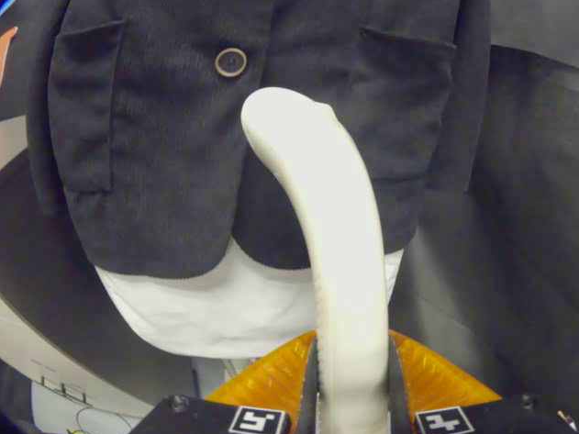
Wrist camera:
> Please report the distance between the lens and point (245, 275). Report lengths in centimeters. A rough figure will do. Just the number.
26
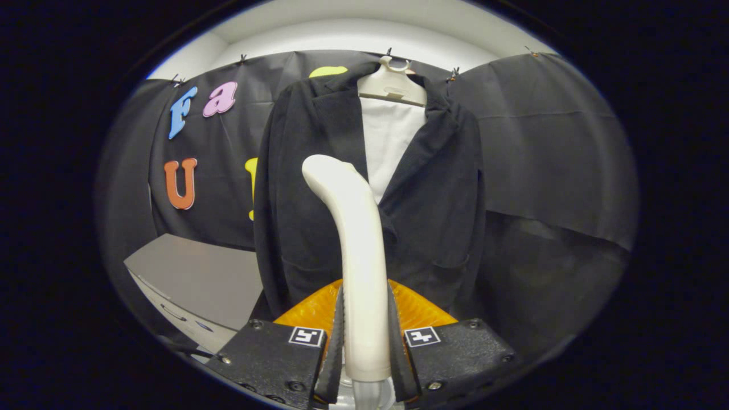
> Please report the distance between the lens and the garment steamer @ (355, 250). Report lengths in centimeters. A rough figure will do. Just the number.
11
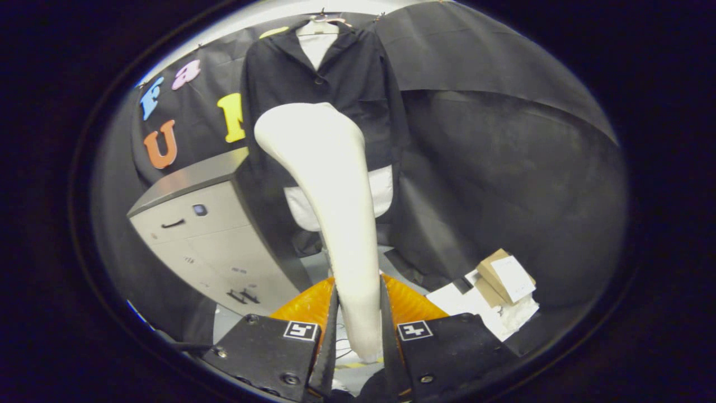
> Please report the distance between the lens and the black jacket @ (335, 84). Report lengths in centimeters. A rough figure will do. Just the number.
36
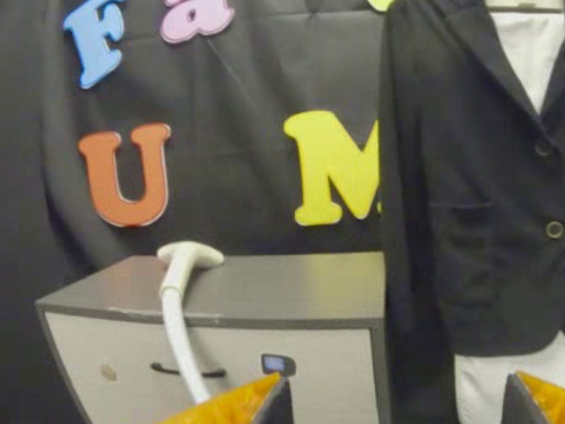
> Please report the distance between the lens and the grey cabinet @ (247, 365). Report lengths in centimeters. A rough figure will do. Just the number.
54
